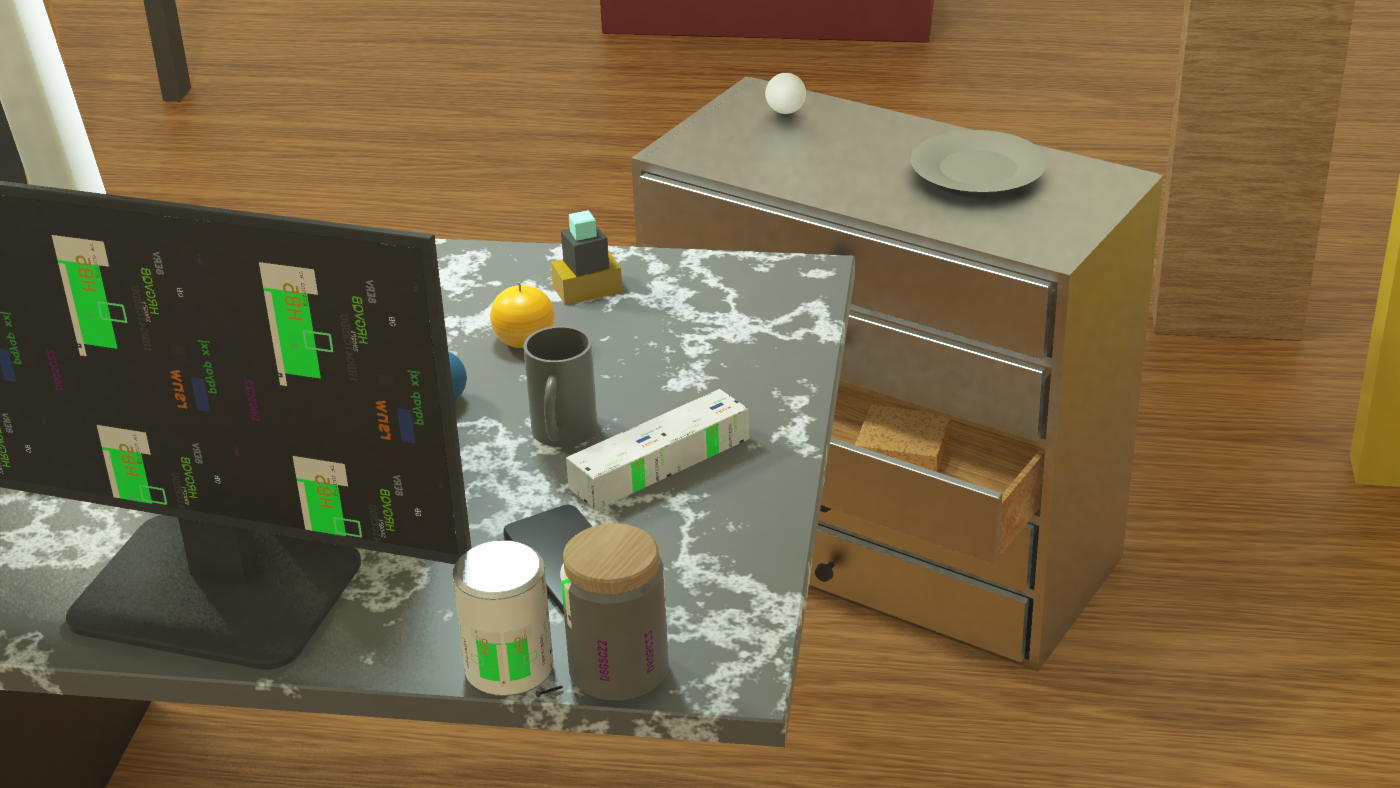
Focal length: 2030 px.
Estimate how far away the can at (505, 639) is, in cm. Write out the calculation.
Physical span ≈ 12.7 cm
Edges: (495, 541), (511, 695)
Span in the image = √((511 − 495)² + (695 − 541)²) = 155 px
Distance = focal length × physical span / span in the image = 2030 × 12.7 / 155 = 166.3 cm
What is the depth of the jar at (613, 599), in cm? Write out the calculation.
Physical span ≈ 14.4 cm
Edges: (609, 524), (620, 700)
Span in the image = √((620 − 609)² + (700 − 524)²) = 176 px
Distance = focal length × physical span / span in the image = 2030 × 14.4 / 176 = 166.1 cm
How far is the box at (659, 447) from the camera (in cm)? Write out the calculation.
Physical span ≈ 18.9 cm
Edges: (570, 488), (747, 409)
Span in the image = √((747 − 570)² + (488 − 409)²) = 194 px
Distance = focal length × physical span / span in the image = 2030 × 18.9 / 194 = 197.8 cm
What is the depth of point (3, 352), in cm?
170.2
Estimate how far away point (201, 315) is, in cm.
161.4
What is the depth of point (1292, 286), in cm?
343.2
